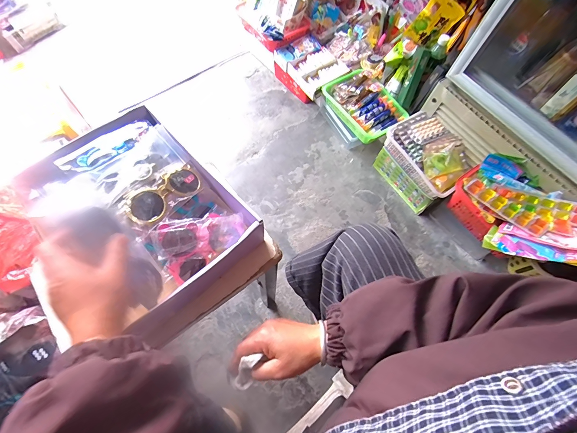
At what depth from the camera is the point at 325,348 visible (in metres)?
0.37

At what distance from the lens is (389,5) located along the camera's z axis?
43.09 inches

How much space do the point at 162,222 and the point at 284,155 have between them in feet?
2.30

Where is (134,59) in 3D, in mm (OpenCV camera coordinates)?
(-618, -629, 1180)

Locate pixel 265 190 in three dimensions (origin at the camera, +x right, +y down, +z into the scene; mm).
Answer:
(-78, -90, 1012)

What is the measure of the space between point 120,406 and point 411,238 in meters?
0.92

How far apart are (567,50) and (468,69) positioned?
21.9 centimetres

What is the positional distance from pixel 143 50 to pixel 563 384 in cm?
144.8

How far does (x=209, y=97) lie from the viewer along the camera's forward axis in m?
1.18

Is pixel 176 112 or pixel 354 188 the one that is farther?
pixel 176 112

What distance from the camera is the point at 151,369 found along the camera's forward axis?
0.27 meters

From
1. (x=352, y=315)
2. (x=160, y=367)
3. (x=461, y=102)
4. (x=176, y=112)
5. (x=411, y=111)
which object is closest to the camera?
(x=160, y=367)

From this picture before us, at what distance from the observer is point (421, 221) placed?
0.98m

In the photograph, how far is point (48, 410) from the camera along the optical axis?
0.21m

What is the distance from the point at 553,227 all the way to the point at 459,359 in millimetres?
719

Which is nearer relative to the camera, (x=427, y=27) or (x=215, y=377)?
(x=215, y=377)

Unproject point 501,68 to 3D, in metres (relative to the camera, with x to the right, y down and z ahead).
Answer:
(0.579, -0.402, 0.800)

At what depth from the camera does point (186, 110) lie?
115.8cm

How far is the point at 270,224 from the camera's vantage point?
3.136 ft

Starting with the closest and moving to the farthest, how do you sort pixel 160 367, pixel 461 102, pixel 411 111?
pixel 160 367, pixel 461 102, pixel 411 111

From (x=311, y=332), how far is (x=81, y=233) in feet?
0.99

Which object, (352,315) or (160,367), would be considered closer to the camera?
(160,367)

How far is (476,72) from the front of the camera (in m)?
0.84
